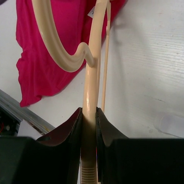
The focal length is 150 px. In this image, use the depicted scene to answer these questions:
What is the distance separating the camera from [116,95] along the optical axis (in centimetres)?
29.4

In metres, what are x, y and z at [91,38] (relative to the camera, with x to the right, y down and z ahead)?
(0.000, -0.051, 0.145)

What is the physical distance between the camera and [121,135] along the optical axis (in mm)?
81

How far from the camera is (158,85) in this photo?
0.250m

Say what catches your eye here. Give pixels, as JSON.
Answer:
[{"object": "hanger", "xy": [89, 92]}]

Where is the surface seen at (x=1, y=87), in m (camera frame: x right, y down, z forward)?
(-0.335, -0.016, 0.563)

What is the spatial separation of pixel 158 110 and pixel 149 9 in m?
0.178

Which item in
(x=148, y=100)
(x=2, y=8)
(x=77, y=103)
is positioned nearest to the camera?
(x=148, y=100)

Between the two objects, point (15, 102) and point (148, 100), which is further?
point (15, 102)

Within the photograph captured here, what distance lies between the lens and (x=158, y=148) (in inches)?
1.26

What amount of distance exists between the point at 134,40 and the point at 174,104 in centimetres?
13.3

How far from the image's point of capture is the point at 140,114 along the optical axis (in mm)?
265

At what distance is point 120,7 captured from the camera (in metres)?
0.291

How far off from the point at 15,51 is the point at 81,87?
0.317 metres

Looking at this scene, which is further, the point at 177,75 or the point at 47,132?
the point at 47,132

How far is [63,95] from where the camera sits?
1.234ft

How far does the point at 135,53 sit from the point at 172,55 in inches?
2.41

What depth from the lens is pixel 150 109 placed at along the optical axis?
25.6cm
